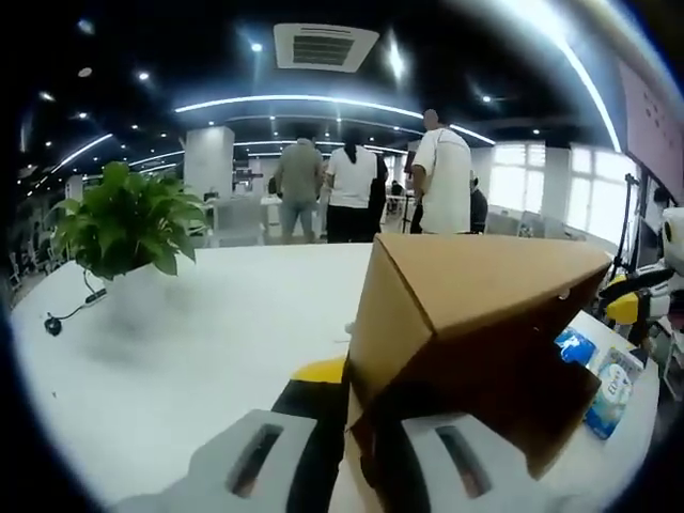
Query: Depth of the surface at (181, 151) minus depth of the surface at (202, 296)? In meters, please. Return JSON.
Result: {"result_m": 3.29}
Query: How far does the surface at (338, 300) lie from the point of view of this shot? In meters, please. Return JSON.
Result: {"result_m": 0.50}
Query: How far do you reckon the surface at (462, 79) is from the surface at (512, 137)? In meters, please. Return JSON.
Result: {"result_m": 2.38}
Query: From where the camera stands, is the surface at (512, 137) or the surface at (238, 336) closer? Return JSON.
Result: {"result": "surface at (238, 336)"}
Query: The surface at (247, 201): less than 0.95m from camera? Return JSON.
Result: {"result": false}
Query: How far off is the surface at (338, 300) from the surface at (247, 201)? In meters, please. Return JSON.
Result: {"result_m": 1.84}
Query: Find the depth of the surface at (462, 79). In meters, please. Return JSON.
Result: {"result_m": 2.37}
